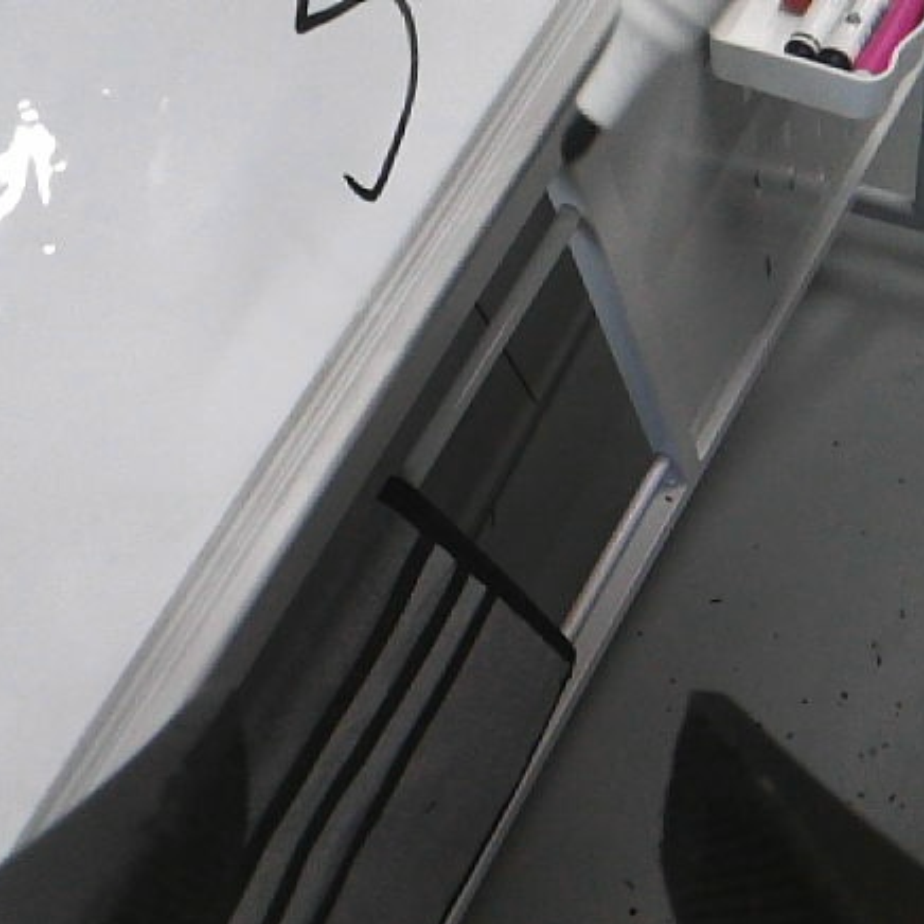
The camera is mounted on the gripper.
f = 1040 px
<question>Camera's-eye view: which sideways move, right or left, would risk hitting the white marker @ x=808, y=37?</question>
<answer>Right</answer>
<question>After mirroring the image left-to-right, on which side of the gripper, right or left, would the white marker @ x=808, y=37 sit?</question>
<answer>Left</answer>
